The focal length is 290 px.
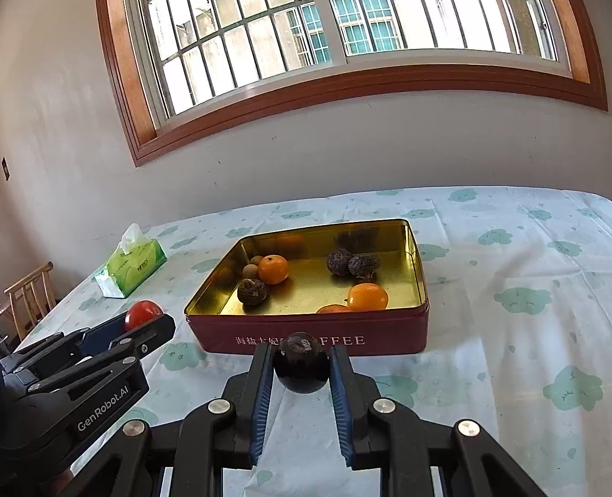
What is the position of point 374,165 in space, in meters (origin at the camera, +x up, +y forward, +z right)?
(0.217, 0.703, 0.177)

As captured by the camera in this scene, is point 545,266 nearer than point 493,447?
No

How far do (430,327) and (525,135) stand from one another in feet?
2.095

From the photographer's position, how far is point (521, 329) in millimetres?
208

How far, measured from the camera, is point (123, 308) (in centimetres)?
41.7

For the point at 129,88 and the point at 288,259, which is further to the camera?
the point at 129,88

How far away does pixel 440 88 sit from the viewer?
1.805 feet

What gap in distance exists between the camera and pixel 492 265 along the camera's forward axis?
30.4cm

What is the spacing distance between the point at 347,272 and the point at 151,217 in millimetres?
959

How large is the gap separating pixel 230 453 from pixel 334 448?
0.143m

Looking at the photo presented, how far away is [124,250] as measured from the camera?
18.68 inches

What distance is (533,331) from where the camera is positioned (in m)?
0.200

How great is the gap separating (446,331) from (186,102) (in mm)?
1180

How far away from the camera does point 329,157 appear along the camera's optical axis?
0.729 m

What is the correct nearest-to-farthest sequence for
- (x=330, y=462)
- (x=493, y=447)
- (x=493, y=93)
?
(x=493, y=447) < (x=330, y=462) < (x=493, y=93)

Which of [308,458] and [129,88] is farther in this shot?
[129,88]

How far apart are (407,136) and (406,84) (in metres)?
0.134

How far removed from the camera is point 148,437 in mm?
58

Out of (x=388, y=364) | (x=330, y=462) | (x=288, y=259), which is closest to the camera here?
(x=330, y=462)

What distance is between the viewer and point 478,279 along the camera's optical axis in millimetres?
289

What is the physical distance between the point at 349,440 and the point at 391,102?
71.4 centimetres

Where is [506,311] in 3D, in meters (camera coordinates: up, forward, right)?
(-0.058, 0.233, 0.206)

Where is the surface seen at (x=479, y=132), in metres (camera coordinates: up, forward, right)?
(0.300, 0.571, 0.425)
